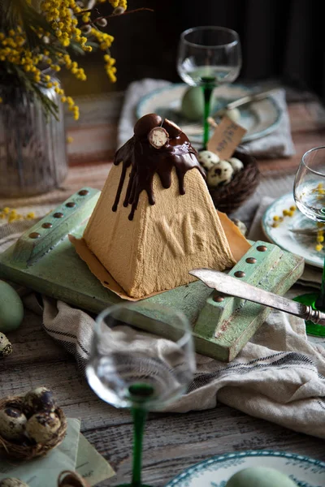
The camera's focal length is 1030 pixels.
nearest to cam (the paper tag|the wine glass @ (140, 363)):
The wine glass
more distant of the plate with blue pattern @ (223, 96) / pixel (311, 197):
The plate with blue pattern @ (223, 96)
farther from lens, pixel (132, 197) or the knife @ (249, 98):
The knife @ (249, 98)
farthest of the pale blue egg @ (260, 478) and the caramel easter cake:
The caramel easter cake
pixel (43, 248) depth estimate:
39.5 in
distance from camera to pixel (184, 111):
51.2 in
